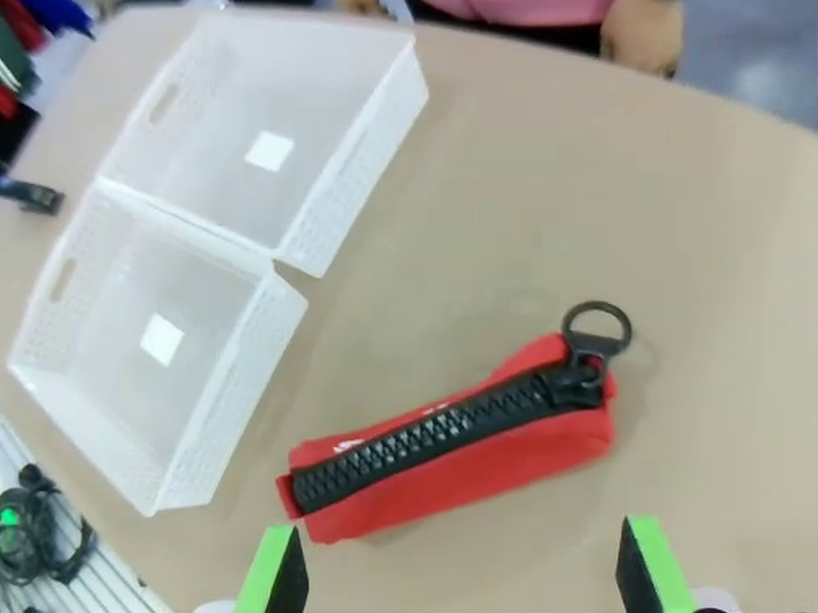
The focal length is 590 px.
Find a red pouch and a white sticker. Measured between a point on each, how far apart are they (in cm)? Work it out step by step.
Red pouch: at (534, 421), depth ≈ 30.7 cm
White sticker: at (269, 152), depth ≈ 53.0 cm
Offset in the image plane ≈ 32.5 cm
Depth offset = 53.0 - 30.7 = 22.3 cm
Distance = √(offset in the image plane² + depth offset²) = √(32.5² + 22.3²) = 39.4 cm
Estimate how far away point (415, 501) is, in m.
0.376
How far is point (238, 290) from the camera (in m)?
0.503
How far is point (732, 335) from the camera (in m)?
0.372
